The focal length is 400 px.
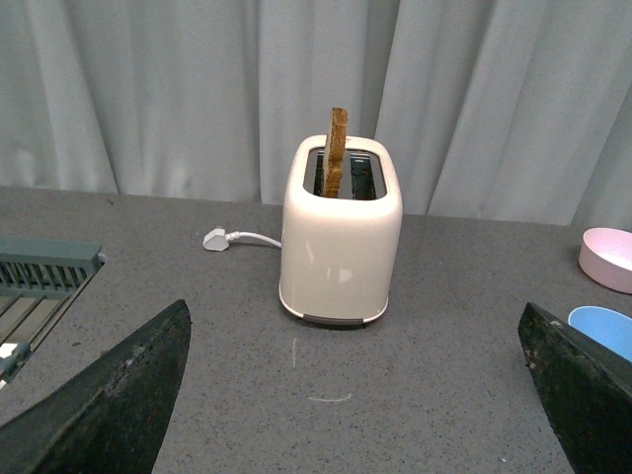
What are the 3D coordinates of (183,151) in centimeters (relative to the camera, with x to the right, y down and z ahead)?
(-23.4, -16.2, 69.6)

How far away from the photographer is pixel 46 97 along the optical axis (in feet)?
2.109

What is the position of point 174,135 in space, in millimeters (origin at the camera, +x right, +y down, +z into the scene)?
(-245, -186, 681)

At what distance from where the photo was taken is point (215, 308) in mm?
497

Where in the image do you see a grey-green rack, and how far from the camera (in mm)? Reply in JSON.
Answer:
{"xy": [39, 280], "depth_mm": 578}

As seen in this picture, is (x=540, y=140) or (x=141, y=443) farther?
(x=540, y=140)

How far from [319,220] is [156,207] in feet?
1.405

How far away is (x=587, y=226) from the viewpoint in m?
0.725

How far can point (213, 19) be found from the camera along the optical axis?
0.572 metres

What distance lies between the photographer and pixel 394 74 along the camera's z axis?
1.875 feet

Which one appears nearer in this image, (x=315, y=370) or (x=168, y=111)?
(x=315, y=370)

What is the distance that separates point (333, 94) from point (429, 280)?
31.8 centimetres

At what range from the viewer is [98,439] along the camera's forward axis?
0.064m

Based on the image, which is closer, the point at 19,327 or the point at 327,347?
the point at 327,347

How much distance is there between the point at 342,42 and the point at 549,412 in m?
0.580

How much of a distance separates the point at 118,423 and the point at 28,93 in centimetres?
78.6

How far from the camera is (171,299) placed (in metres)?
0.507

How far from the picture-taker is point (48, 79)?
62.4 centimetres
